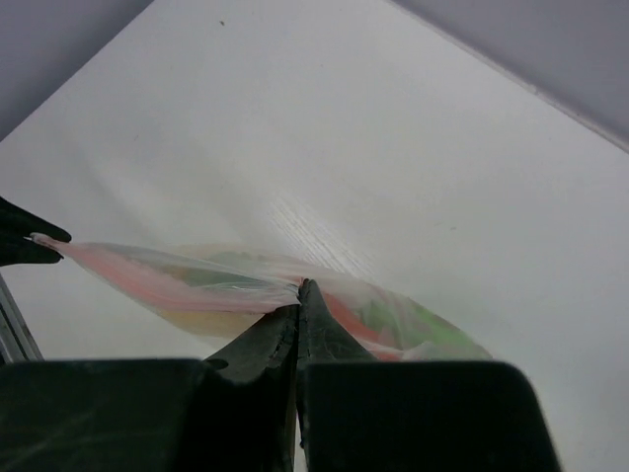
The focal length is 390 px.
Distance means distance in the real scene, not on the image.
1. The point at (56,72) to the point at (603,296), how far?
Looks like 886 millimeters.
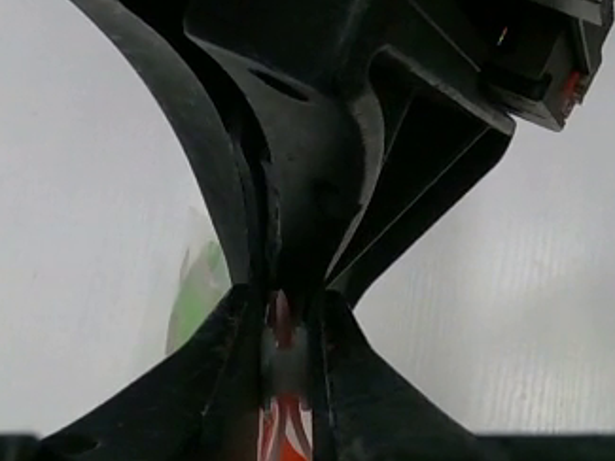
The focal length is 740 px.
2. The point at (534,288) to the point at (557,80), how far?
Looks like 362 millimeters.
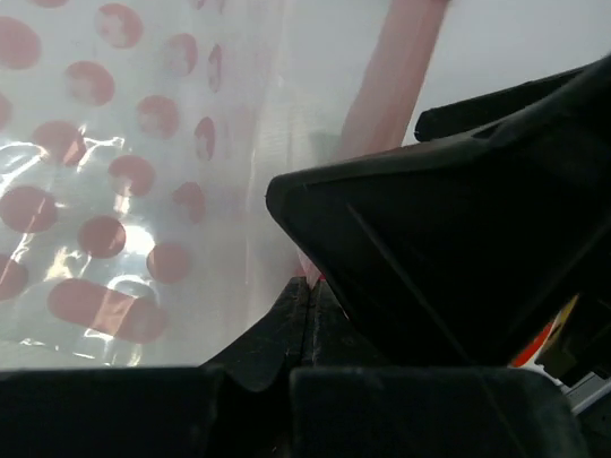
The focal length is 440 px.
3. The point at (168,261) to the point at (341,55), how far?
Looks like 193 millimeters.
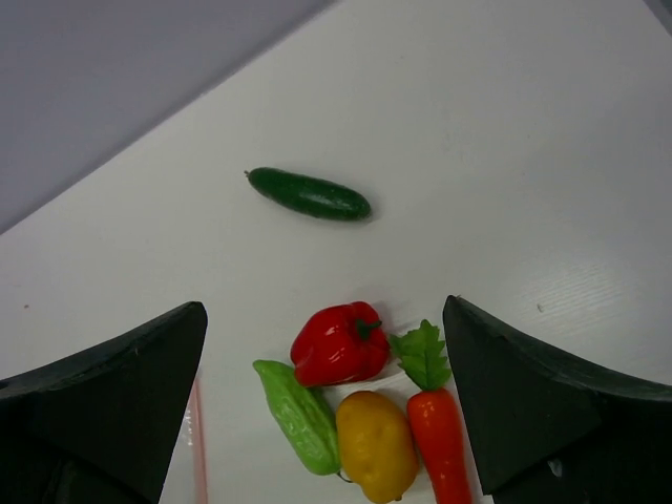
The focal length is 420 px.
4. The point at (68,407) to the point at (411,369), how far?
Looks like 314 millimeters.
